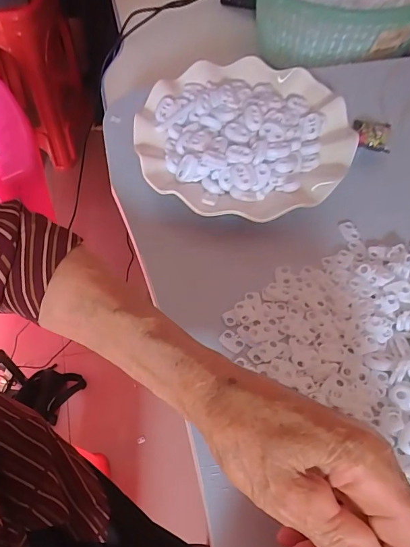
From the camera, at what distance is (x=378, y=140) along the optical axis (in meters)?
0.392

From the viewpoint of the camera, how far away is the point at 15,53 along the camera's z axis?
4.158 ft

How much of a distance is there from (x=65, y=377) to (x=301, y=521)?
36.53 inches

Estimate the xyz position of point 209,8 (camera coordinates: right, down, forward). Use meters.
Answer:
(-0.004, -0.385, 0.697)

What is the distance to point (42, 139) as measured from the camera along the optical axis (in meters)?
1.433

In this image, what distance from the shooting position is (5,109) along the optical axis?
103.1 centimetres

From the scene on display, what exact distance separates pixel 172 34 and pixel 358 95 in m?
0.361

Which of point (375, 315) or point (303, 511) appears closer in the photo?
point (303, 511)

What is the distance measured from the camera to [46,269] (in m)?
0.247

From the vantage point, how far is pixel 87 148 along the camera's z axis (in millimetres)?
1503

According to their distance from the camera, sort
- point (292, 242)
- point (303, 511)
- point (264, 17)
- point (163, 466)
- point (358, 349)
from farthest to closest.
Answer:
1. point (163, 466)
2. point (264, 17)
3. point (292, 242)
4. point (358, 349)
5. point (303, 511)

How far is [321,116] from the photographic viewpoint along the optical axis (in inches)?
15.34

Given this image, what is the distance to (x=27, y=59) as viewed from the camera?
1324 mm

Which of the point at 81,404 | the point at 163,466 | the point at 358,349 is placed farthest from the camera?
the point at 81,404

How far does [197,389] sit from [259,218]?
179mm

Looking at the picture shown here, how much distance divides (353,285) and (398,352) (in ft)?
0.187

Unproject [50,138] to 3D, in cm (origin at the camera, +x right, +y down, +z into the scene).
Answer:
(-55.9, -46.7, 144.8)

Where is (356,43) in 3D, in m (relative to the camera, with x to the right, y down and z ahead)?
(0.157, -0.239, 0.524)

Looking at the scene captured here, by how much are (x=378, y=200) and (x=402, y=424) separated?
0.637 ft

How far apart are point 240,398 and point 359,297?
0.538ft

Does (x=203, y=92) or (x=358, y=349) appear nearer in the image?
(x=358, y=349)

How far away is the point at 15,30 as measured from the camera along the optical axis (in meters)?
1.208

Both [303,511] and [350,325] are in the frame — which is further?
[350,325]
